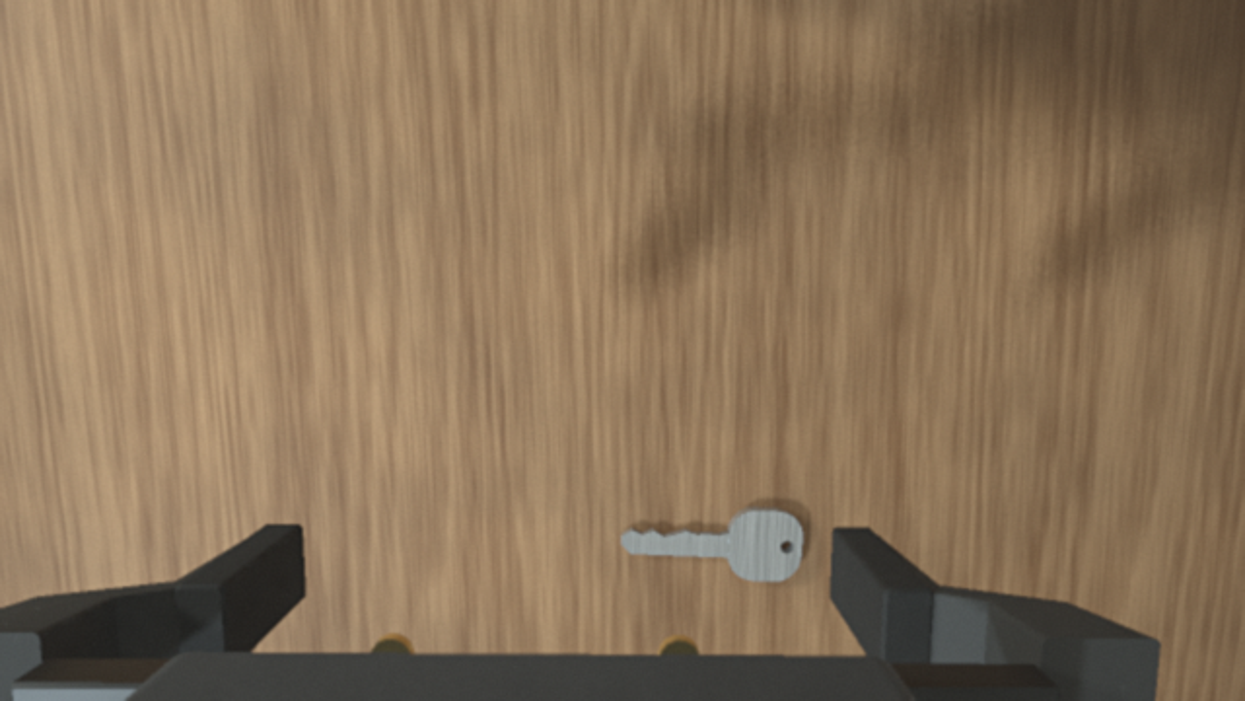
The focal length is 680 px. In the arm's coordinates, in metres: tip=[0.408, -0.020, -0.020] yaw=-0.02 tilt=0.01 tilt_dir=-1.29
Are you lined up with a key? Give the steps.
Key: at (738, 544)
Spot straight below the gripper: (586, 460)
Gap right in the image ≈ 0.044 m
Gap up in the image ≈ -0.023 m
Image right, in the arm's axes = (cos(yaw), sin(yaw)) = (cos(-0.02), sin(-0.02)) = (1.000, -0.020)
Image up, in the arm's axes = (-sin(yaw), cos(yaw)) = (0.020, 1.000)
Move = gap right × image right + gap up × image up = 0.044 × (1.000, -0.020) + (-0.023) × (0.020, 1.000) = (0.044, -0.024) m
Goal = tip + move = (0.408, -0.020) + (0.044, -0.024) = (0.452, -0.044) m
Distance to move = √(0.044² + (-0.024)²) = 0.050 m
Lined up (within 0.02 m)? 0.050 ≥ 0.02, so no
